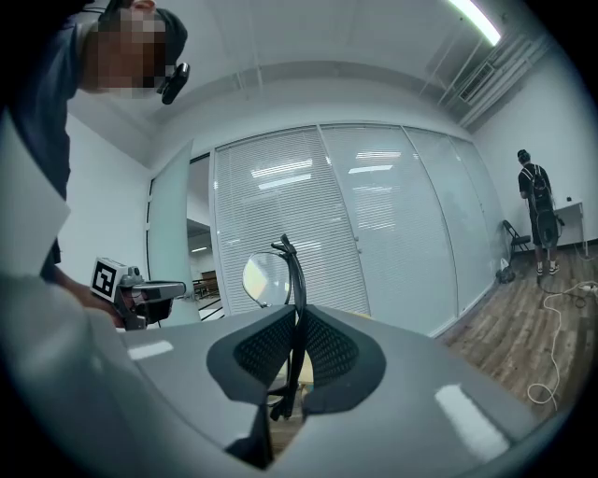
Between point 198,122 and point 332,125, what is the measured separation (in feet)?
5.973

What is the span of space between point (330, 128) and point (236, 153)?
107.6cm

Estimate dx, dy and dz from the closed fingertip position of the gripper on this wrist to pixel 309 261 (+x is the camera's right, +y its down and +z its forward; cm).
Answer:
(8.1, 13.2, 101.4)

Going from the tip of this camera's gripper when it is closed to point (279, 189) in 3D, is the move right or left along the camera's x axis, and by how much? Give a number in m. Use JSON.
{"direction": "left", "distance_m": 0.178}

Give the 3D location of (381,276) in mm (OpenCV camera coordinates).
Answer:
(688, 322, 1080)

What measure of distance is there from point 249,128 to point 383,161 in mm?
1562

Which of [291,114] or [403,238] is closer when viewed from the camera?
[403,238]

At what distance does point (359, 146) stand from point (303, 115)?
78.3 cm

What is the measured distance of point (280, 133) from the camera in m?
1.327

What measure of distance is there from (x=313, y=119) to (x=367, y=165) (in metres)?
0.868

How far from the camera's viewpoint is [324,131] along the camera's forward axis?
4.406ft

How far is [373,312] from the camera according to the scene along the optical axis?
103.0 centimetres

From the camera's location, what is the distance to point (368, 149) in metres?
1.301

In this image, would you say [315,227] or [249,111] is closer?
[315,227]

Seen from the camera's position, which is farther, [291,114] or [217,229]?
[291,114]

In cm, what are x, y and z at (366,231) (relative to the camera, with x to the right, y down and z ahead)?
(57.1, -6.0, 115.0)

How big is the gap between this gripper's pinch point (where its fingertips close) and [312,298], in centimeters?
106.0

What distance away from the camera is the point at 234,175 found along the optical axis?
48.83 inches

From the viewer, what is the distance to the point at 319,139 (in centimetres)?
131.9

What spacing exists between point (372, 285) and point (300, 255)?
653 mm

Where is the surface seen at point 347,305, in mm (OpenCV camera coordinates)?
(379, 544, 1053)

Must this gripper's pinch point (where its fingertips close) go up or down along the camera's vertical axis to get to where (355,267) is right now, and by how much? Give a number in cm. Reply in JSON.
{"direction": "down", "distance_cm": 18.2}

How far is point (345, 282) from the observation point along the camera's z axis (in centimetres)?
108.6

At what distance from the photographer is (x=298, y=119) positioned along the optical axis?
1.371 meters

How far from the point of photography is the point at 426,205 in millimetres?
1191
